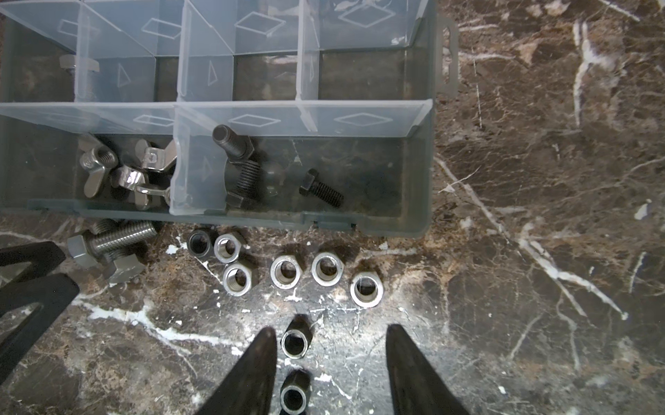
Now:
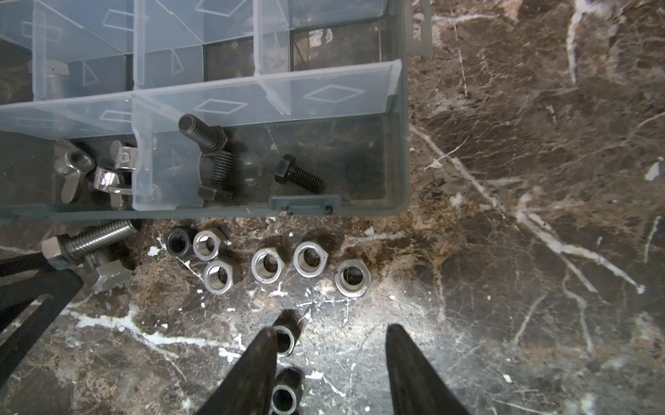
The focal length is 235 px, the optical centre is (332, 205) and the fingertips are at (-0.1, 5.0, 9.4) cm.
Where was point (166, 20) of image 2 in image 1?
[205, 32]
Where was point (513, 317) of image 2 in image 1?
[510, 334]
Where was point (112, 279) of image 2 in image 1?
[127, 273]
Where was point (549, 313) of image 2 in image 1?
[543, 332]
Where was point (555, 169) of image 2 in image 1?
[556, 203]
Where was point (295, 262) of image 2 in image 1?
[313, 270]
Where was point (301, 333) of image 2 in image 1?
[312, 337]
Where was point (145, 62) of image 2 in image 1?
[188, 75]
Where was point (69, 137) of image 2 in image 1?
[94, 132]
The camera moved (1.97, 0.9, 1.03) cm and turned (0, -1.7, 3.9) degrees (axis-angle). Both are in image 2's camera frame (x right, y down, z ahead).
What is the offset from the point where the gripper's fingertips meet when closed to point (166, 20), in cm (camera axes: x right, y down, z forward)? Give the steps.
Match in image 1: (205, 32)
Lens distortion: small
Corrected for the turn = (205, 32) rotated by (0, 1.7, -3.9) degrees = (203, 43)
Shift in x = 203 - 166 = 37 px
Pixels from centre = 203 - 332 = -129 px
Depth = (focal length * move right - pixels from centre * move ahead) / shift = (235 * 1.97 - (-129) * 1.03) / 37 = (462.95 - (-132.87)) / 37 = 595.82 / 37 = 16.1 cm
Right of the camera ~ -11.4 cm
Down from the camera ~ -12.0 cm
From the fingertips = (right, down, depth) - fingertips = (-11.4, -12.0, 16.1) - (-0.1, 5.0, 9.4) = (-11.3, -17.0, 6.7) cm
If I closed now, would that point be between the fingertips? no
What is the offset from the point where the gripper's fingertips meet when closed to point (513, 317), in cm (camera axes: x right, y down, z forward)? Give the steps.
Match in image 1: (510, 334)
Lens distortion: small
Corrected for the turn = (510, 334) rotated by (0, 1.7, -3.9) degrees = (530, 324)
Shift in x = 530 - 513 = 17 px
Pixels from centre = 530 - 332 = 198 px
Depth = (focal length * move right - pixels from centre * move ahead) / shift = (235 * 1.97 - 198 * 1.03) / 17 = (462.95 - 203.94) / 17 = 259.01 / 17 = 15.2 cm
Right of the camera ~ 11.8 cm
Down from the camera ~ 6.8 cm
From the fingertips = (right, down, depth) - fingertips = (11.8, 6.8, 15.2) - (-0.1, 5.0, 9.4) = (11.9, 1.8, 5.8) cm
If I closed now, would that point be between the fingertips? no
